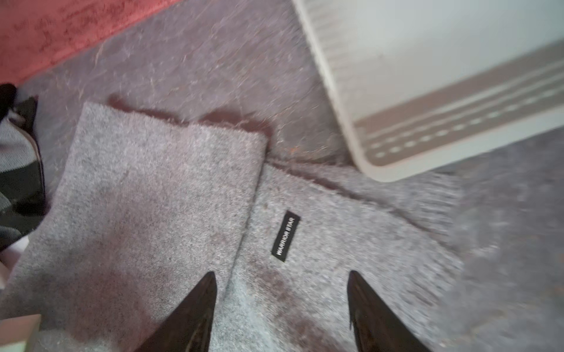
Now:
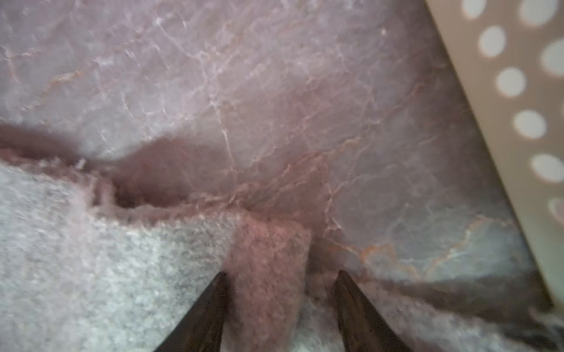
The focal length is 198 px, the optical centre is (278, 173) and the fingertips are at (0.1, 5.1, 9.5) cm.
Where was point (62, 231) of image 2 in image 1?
[178, 142]
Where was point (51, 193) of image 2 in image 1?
[172, 130]
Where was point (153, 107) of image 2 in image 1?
[212, 99]
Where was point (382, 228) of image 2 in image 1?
[297, 140]
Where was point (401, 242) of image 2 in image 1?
[304, 145]
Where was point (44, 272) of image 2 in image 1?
[171, 156]
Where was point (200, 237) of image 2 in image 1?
[223, 136]
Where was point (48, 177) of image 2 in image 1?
[171, 124]
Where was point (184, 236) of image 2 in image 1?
[217, 134]
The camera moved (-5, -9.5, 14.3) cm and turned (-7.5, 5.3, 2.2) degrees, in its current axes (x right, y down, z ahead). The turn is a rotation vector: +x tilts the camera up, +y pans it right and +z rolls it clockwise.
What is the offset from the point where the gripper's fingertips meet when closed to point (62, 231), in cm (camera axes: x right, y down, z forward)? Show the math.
Same point in image 1: (178, 142)
Lens distortion: small, but non-square pixels can throw off triangulation
Depth ~ 11.3 cm
Right of the camera ~ -12.4 cm
Down from the camera ~ 3.1 cm
Offset = (right, down, depth) - fingertips = (-12.4, 3.1, 11.3) - (0.1, 5.1, 9.5) = (-12.5, -2.0, 1.8) cm
Is that point where the fingertips would close? no
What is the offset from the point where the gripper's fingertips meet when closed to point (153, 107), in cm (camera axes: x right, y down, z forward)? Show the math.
Same point in image 1: (212, 99)
Lens distortion: small, but non-square pixels can throw off triangulation
Depth ~ 11.9 cm
Right of the camera ~ -7.6 cm
Down from the camera ~ -3.7 cm
Offset = (right, down, depth) - fingertips = (-7.6, -3.7, 11.9) - (0.1, 5.1, 9.5) = (-7.7, -8.8, 2.4) cm
Is that point where the fingertips would close? no
